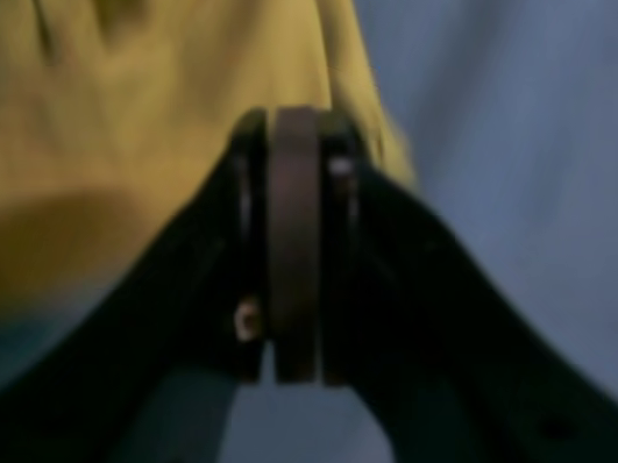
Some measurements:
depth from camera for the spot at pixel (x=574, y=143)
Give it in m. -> Somewhere near 0.21 m.
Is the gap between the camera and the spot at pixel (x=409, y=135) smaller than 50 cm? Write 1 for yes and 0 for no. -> 1
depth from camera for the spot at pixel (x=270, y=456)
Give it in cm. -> Its depth is about 21 cm.
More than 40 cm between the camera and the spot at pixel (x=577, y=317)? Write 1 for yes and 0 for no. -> 0
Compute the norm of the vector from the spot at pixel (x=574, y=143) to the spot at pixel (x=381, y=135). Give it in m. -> The distance is about 0.06 m.
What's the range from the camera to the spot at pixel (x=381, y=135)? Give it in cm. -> Its depth is about 22 cm.
